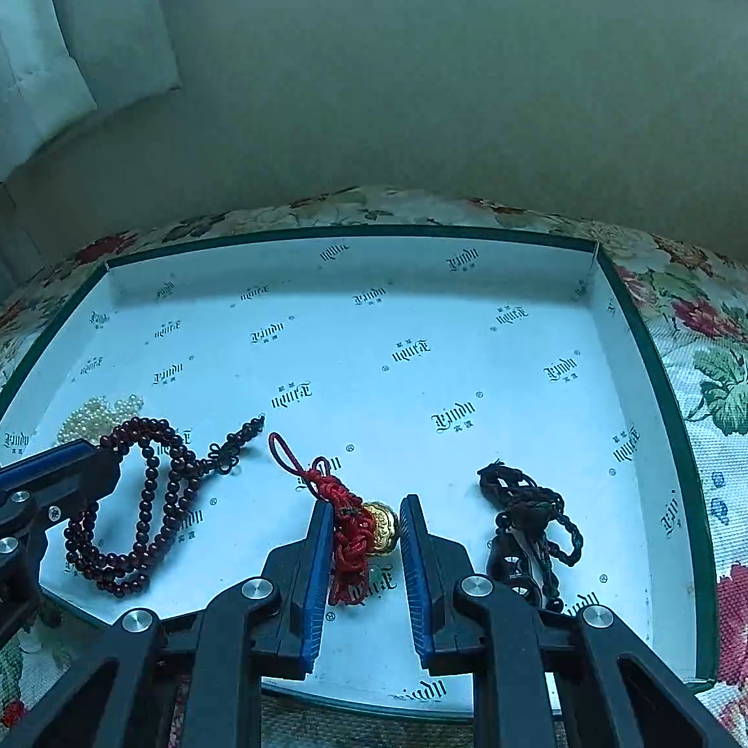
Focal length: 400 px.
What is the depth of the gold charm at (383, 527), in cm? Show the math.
Actual span: about 1.7 cm
Endpoints: (377, 501), (389, 552)
Span in pixels = sqrt((389 - 377)^2 + (552 - 501)^2) = 52 px
Depth = focal length * actual span / span in pixels = 400 * 1.7 / 52 = 13.1 cm
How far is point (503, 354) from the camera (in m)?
0.180
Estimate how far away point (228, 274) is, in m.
0.231
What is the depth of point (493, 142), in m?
0.323
